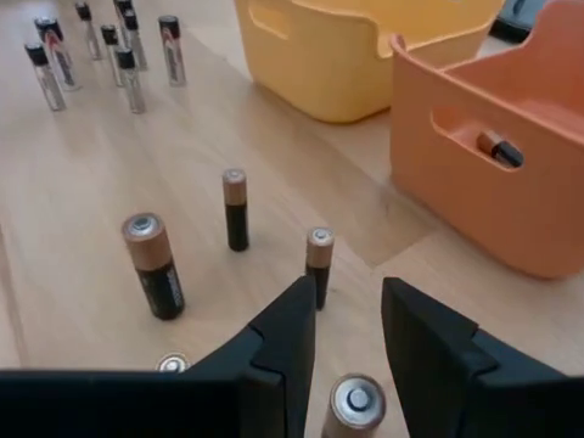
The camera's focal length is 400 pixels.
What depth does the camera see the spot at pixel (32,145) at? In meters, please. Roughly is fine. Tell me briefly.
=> From the lens, the spot at pixel (32,145) is about 0.25 m away.
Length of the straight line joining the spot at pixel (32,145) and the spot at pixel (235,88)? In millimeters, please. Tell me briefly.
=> The spot at pixel (32,145) and the spot at pixel (235,88) are 146 mm apart.
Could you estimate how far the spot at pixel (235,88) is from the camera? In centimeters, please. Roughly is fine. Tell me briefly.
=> In camera coordinates, the spot at pixel (235,88) has a depth of 32 cm.
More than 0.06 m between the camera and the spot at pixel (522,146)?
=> yes
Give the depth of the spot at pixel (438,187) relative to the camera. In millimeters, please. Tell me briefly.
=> In camera coordinates, the spot at pixel (438,187) has a depth of 191 mm.
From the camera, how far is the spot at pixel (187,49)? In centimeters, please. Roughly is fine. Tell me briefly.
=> The spot at pixel (187,49) sits 37 cm from the camera.
